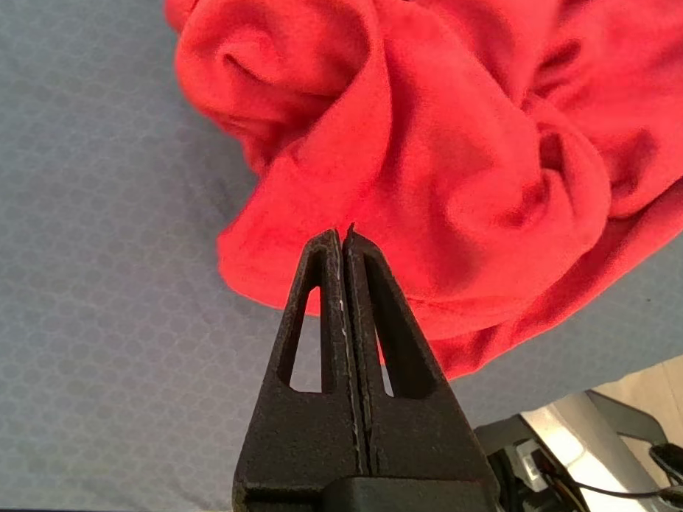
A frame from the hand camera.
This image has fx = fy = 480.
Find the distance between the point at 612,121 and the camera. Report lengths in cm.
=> 21.1cm from the camera.
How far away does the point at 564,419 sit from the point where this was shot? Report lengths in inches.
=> Its depth is about 20.9in.
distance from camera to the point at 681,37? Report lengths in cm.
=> About 22.0cm from the camera.
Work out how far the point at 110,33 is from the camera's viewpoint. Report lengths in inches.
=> 7.4in.
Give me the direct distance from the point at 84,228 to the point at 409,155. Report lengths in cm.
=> It comes to 13.0cm.
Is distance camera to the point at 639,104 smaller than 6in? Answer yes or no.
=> No
